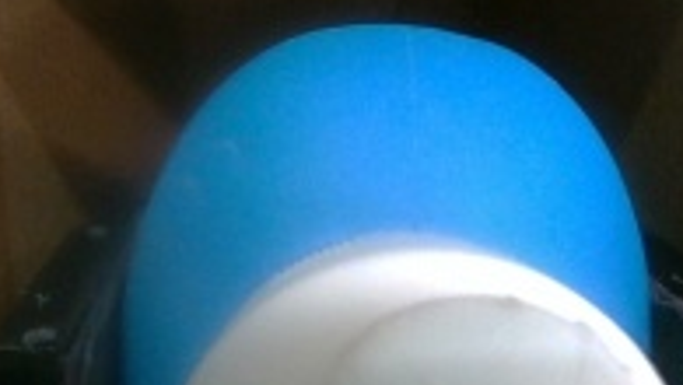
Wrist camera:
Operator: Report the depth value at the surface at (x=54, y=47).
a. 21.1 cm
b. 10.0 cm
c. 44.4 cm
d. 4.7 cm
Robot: b.
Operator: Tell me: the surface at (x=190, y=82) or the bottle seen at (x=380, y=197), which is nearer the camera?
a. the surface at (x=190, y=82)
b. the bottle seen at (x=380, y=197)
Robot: b.
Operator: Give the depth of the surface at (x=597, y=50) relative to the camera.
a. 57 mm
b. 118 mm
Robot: b.
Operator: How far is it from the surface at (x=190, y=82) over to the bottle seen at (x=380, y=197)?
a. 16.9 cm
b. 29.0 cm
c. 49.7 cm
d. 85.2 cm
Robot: a.
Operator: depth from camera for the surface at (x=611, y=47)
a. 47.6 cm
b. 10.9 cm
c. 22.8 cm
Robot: b.
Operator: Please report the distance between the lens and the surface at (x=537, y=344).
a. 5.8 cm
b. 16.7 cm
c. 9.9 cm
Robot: a.
